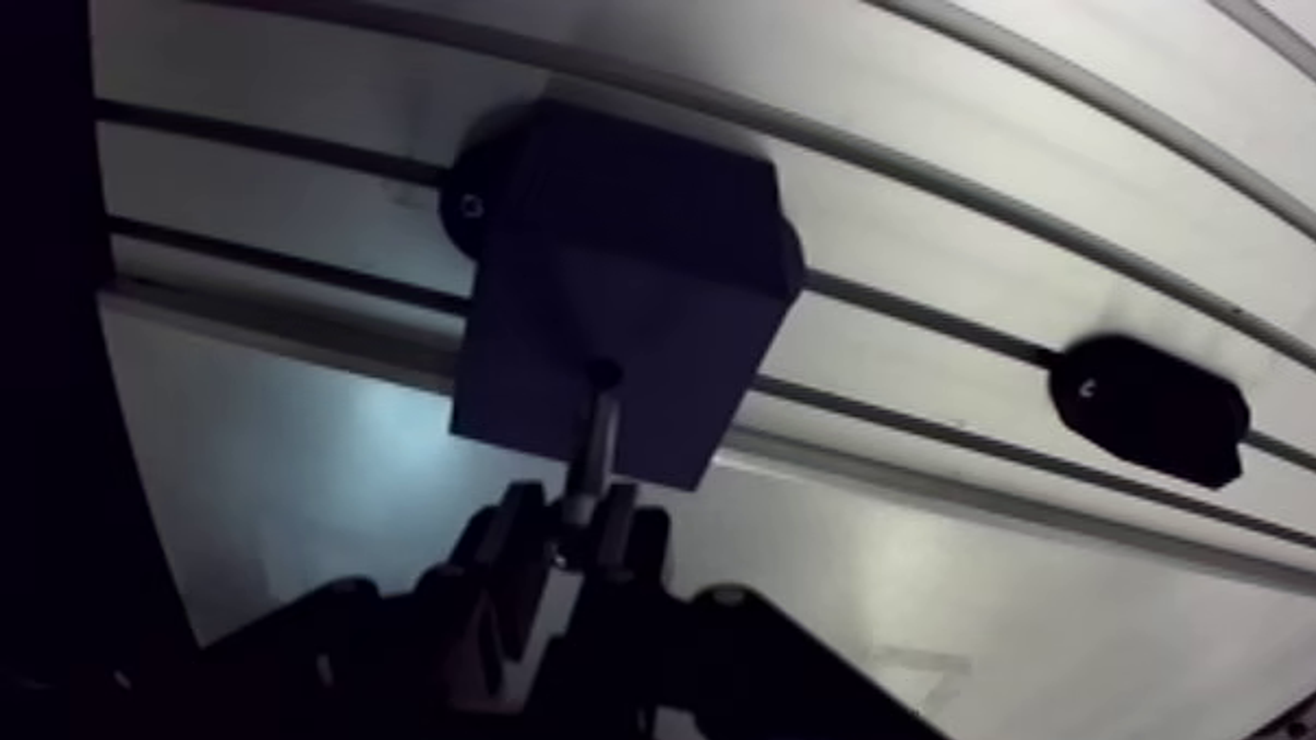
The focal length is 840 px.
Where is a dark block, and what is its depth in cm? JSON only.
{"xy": [638, 254], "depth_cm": 19.2}
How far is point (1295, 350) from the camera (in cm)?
30.0
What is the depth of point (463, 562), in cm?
14.8
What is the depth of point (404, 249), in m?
0.27
